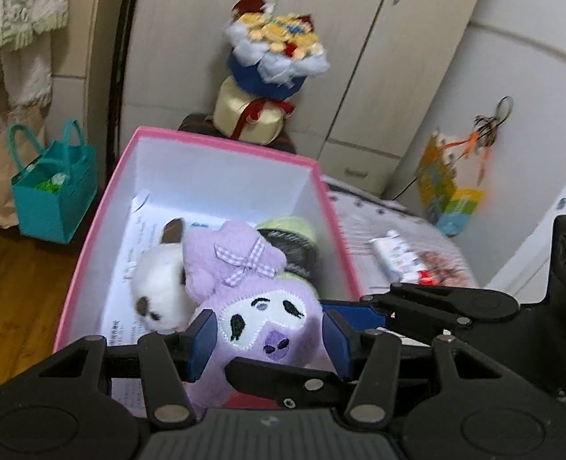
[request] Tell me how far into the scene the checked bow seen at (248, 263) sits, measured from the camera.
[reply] Approximately 7.2 inches
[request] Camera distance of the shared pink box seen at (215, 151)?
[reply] Approximately 14.0 inches
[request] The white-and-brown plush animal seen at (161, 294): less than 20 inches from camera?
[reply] Yes
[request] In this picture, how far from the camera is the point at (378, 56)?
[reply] Approximately 38.4 inches
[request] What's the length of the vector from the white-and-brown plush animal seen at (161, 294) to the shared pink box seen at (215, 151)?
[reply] Approximately 7.1 inches
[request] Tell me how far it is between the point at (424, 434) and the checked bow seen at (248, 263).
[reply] Approximately 5.6 inches
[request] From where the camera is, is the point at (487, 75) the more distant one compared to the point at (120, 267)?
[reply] Yes
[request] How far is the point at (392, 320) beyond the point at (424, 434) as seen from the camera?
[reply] Approximately 5.3 inches
